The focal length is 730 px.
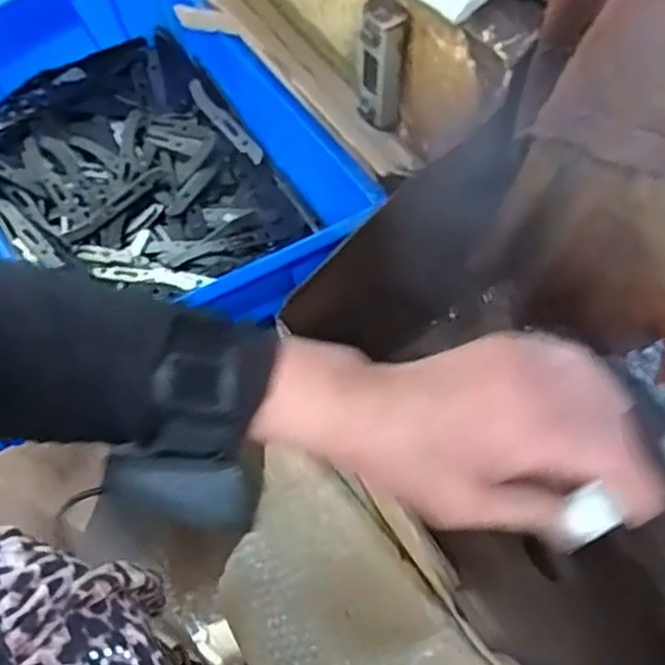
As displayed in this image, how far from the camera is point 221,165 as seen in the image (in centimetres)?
77.0

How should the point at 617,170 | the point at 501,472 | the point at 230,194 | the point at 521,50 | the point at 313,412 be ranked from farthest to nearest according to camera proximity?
the point at 230,194
the point at 521,50
the point at 617,170
the point at 313,412
the point at 501,472

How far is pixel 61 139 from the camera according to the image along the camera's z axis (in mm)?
769

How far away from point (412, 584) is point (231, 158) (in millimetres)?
470

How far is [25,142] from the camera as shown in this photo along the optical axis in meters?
0.76

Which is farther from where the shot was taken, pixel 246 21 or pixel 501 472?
pixel 246 21

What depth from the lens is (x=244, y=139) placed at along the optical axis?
0.78m

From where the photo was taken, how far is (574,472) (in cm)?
27.3

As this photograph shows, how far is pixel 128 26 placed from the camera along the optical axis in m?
0.82

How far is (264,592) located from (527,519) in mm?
383

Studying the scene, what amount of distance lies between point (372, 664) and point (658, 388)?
0.936 feet

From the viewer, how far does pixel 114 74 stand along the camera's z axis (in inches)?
32.83

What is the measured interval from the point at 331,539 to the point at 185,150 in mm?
443

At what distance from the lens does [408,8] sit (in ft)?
1.93

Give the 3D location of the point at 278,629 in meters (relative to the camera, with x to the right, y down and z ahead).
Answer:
(-0.046, 0.251, 0.585)

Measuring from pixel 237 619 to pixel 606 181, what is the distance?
0.45 metres

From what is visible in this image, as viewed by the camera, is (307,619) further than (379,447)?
Yes

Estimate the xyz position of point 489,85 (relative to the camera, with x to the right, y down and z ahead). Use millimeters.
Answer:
(113, -173, 559)

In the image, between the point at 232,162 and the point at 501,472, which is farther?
the point at 232,162

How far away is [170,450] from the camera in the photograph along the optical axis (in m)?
0.32

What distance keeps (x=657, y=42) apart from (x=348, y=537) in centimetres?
36.9

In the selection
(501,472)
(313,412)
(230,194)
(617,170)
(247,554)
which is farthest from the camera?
(230,194)

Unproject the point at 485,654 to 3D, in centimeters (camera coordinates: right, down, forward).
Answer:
(10.3, 21.7, 46.6)
